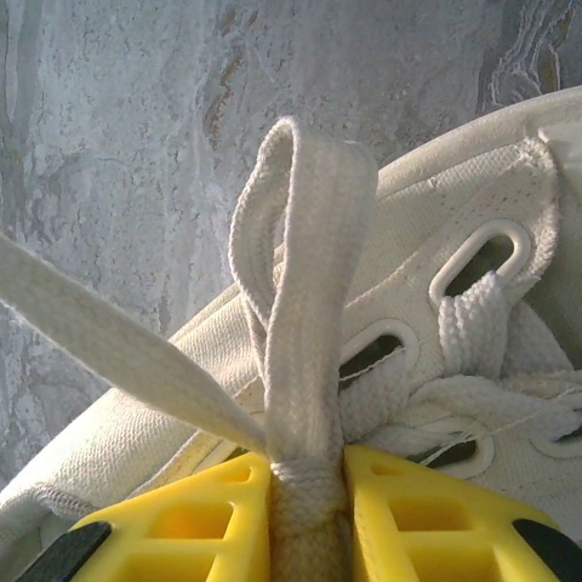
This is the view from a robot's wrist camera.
**Question:** After going 2 centimeters forward, am I still short of the shoe at (481, 320)? Return a boolean.
**Answer:** false

**Question:** Gripper aimed at the shoe at (481, 320), within 2.8 centimeters? Return a boolean.
**Answer:** false

**Question:** my fingertips and the knot at (309, 494), less than 3 centimeters apart? Return a boolean.
**Answer:** true

